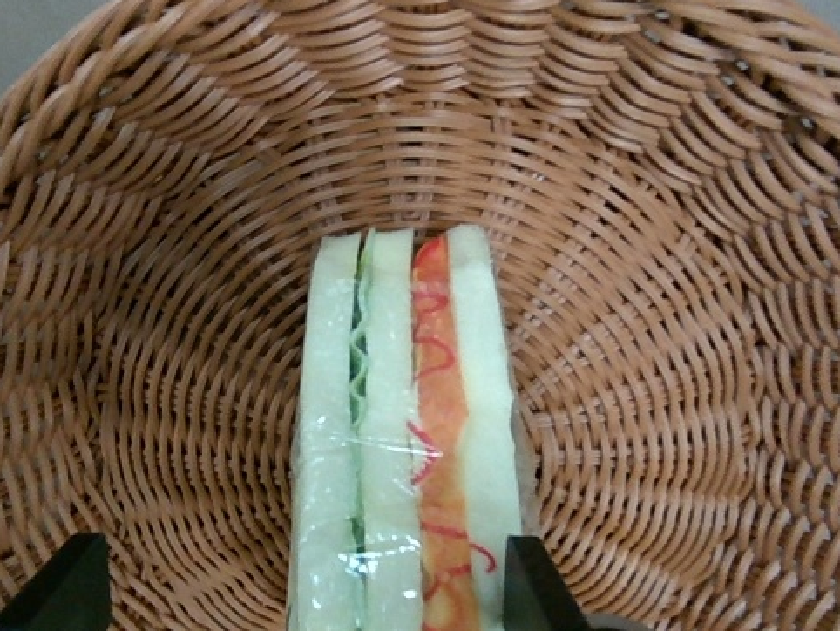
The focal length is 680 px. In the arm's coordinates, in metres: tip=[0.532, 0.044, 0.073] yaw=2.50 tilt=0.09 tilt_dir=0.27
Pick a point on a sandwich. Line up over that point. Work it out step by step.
Sandwich: at (401, 497)
Spot straight below the gripper: (311, 546)
Offset right in the picture ≈ 0.021 m
Offset up in the picture ≈ 0.020 m
Picture right, in the arm's axes = (cos(yaw), sin(yaw)) = (cos(2.50), sin(2.50)) = (-0.801, 0.598)
Picture up, in the arm's axes = (-sin(yaw), cos(yaw)) = (-0.598, -0.801)
Move = offset right × picture right + offset up × picture up = 0.021 × (-0.801, 0.598) + 0.020 × (-0.598, -0.801) = (-0.029, -0.003) m
New position = tip + move = (0.532, 0.044) + (-0.029, -0.003) = (0.503, 0.041) m
Length of the move = √((-0.029)² + (-0.003)²) = 0.029 m
Lined up before moving (within 0.02 m)? 0.029 ≥ 0.02, so no
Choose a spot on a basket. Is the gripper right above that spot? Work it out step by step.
Basket: at (133, 323)
Spot straight below the gripper: (311, 546)
Offset right in the picture ≈ -0.065 m
Offset up in the picture ≈ 0.042 m
Picture right, in the arm's axes = (cos(yaw), sin(yaw)) = (cos(2.50), sin(2.50)) = (-0.801, 0.598)
Picture up, in the arm's axes = (-sin(yaw), cos(yaw)) = (-0.598, -0.801)
Move = offset right × picture right + offset up × picture up = -0.065 × (-0.801, 0.598) + 0.042 × (-0.598, -0.801) = (0.027, -0.073) m
New position = tip + move = (0.532, 0.044) + (0.027, -0.073) = (0.559, -0.029) m
Length of the move = √(0.027² + (-0.073)²) = 0.078 m
Lined up (within 0.02 m)? 0.078 ≥ 0.02, so no
